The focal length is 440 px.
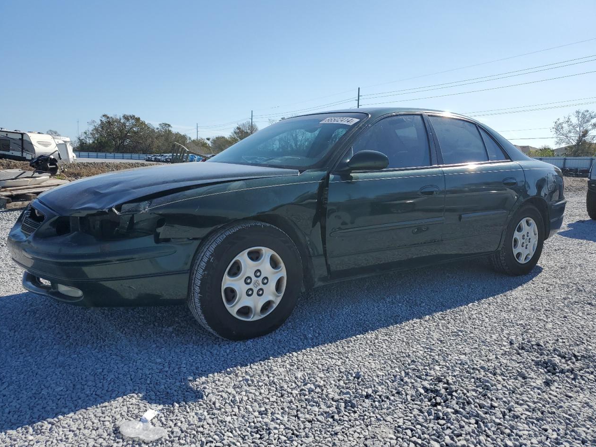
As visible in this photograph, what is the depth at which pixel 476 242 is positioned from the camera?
13.1 ft

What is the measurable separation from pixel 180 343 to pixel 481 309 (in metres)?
2.30

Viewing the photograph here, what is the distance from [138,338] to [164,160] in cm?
4911

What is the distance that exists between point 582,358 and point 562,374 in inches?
12.3

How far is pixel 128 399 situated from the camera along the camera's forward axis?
2.08 meters

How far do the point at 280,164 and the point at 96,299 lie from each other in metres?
1.55

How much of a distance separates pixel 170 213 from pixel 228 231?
0.36 metres

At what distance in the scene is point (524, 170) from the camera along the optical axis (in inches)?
173

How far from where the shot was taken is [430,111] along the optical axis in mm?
3965

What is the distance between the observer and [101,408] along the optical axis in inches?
78.9

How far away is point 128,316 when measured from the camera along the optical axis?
3100mm

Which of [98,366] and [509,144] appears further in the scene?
[509,144]

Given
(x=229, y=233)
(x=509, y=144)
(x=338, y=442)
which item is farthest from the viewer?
(x=509, y=144)

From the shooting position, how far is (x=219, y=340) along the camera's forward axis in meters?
2.77

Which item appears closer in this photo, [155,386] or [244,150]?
[155,386]

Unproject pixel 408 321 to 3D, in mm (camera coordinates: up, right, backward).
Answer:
(-708, 797, -3159)

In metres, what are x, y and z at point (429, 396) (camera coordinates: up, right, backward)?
(-0.86, 0.65, -2.16)

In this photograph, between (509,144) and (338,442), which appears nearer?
(338,442)

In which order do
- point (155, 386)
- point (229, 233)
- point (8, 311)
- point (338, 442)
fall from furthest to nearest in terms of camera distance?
point (8, 311)
point (229, 233)
point (155, 386)
point (338, 442)

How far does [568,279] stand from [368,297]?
2.20 m

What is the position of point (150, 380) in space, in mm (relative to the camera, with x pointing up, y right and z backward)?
(-815, -764, -2264)

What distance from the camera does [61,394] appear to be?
2110mm

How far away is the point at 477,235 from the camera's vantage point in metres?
3.99
